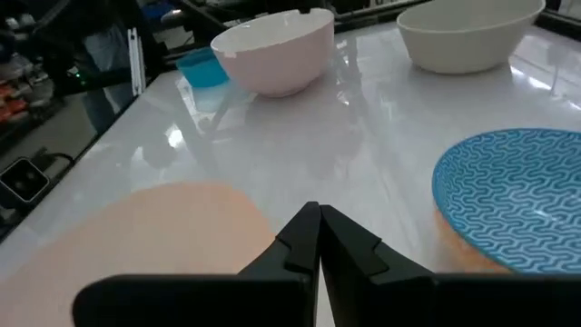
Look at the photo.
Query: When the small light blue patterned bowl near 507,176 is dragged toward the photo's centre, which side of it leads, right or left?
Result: Left
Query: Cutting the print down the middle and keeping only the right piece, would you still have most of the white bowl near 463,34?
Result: Yes
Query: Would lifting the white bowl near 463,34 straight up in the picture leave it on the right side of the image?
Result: Yes
